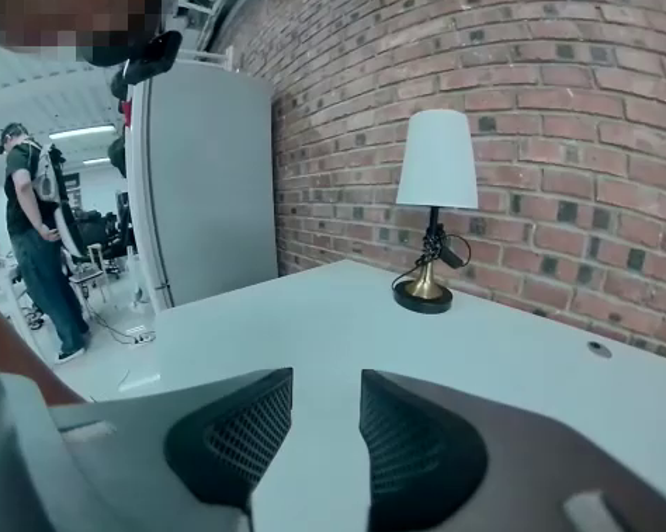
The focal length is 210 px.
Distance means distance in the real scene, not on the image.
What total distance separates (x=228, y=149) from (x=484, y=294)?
94.3 centimetres

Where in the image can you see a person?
[31,244]

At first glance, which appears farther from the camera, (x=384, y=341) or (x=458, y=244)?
(x=458, y=244)

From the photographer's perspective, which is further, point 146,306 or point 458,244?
point 146,306

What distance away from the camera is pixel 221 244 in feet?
2.522

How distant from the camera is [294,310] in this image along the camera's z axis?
1.349ft

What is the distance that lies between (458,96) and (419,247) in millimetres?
391

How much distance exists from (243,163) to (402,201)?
675 millimetres

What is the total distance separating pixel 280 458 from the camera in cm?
15.1

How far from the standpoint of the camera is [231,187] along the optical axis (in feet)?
2.436

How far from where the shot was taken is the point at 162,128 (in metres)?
0.507

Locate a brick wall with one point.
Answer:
[583, 68]

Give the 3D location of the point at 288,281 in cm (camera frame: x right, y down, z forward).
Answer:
(-11.9, 4.1, 56.0)

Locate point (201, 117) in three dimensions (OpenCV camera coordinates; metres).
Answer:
(-0.464, -0.532, 0.587)

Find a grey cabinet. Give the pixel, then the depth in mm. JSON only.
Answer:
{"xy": [205, 181], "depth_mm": 668}

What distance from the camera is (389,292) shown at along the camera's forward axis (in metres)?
0.494

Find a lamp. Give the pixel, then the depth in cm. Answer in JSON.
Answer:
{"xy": [433, 202], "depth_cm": 32.1}

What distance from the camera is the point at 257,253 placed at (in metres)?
0.894

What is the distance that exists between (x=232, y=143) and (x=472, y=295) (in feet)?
3.061

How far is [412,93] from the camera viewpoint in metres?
0.445

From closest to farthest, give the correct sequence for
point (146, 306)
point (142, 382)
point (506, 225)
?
1. point (506, 225)
2. point (142, 382)
3. point (146, 306)
